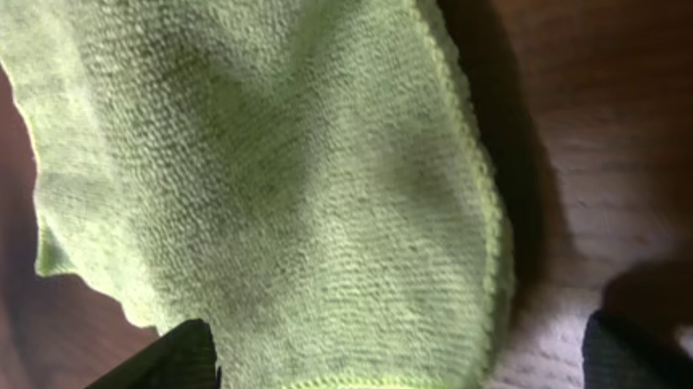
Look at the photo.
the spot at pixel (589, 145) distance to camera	3.4 in
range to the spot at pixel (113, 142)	4.2 in
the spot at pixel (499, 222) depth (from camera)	3.8 in
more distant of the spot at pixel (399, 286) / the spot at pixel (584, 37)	The spot at pixel (399, 286)
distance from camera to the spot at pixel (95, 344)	10.9 in
